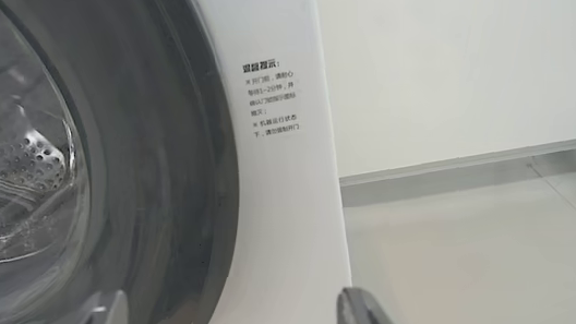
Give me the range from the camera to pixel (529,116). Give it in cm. 104.9 cm
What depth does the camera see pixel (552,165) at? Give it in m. 1.166 m
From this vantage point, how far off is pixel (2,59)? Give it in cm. 36.6 cm
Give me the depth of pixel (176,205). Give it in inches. 14.4 in
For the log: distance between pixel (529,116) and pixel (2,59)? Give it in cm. 92.6 cm
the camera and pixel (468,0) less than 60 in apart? yep
